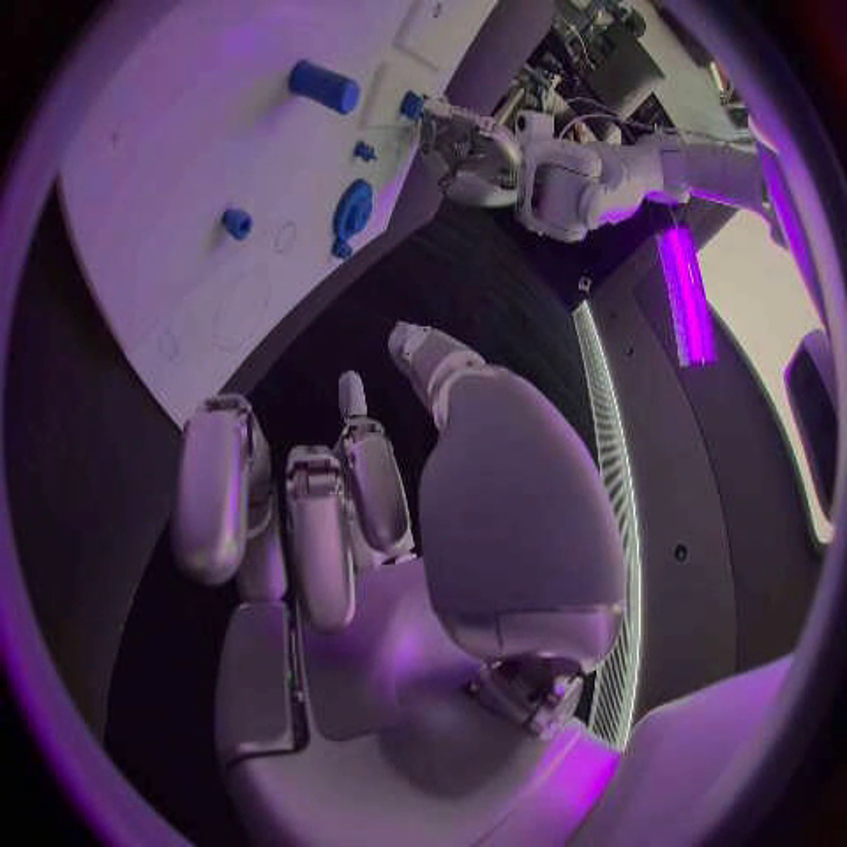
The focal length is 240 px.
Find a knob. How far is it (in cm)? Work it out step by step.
Location: (352, 212)
Edge pixels: (335, 255), (366, 182)
Apparent span = sqrt((366 - 335)^2 + (255 - 182)^2) = 79 px
Physical span: about 8.0 cm
Distance from the camera = focal length * physical span / apparent span = 240 * 8.0 / 79 = 24.3 cm
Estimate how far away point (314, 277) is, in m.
0.260
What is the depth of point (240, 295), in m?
0.156
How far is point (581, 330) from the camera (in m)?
2.542
